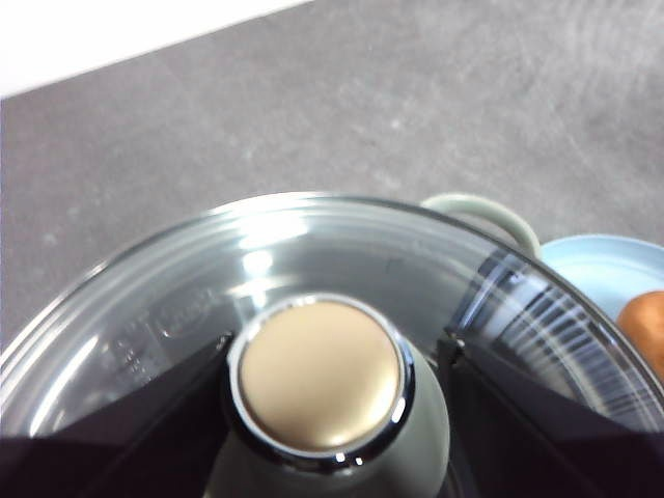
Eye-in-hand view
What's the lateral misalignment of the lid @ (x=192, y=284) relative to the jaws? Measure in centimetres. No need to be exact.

left 7 cm

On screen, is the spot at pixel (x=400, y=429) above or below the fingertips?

below

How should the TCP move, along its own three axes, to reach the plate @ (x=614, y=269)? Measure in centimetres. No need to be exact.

right 21 cm, down 7 cm, forward 23 cm

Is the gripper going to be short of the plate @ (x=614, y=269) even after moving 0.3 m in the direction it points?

nope

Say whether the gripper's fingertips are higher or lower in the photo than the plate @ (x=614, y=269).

lower

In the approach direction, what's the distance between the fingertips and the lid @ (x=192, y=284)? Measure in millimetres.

83 mm

